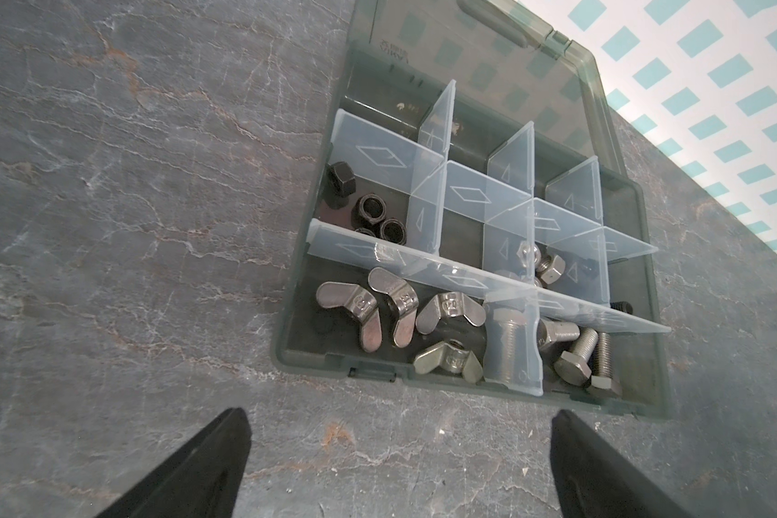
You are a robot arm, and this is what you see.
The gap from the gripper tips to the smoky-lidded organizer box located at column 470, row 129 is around 23.2 centimetres.
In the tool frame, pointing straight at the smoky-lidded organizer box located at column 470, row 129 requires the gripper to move up.
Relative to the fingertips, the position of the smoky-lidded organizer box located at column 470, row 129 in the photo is higher.
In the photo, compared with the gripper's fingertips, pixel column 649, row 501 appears lower.
